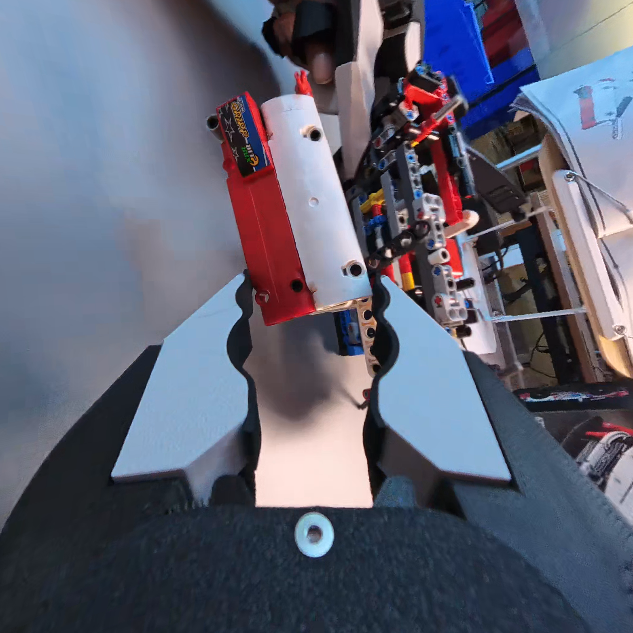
How far do you reckon pixel [36, 387] is from the chassis at pixel [420, 191]? -> 7.9 inches.
Camera-to-pixel [555, 70] range? -> 139.2 inches.
Is pixel [36, 387] more than 11 inches from where the picture was taken? Answer yes or no. -> No.
What's the distance from my viewpoint to the chassis at pixel [420, 191]? -> 7.3 inches.
Is pixel [11, 290] or pixel [632, 522] the nearer one? -> Pixel [11, 290].
Pixel [496, 418] or pixel [266, 278]: which one is farther away from the camera? -> Pixel [266, 278].
Tell me the distance between the camera and pixel [294, 187]. -> 5.3 inches.
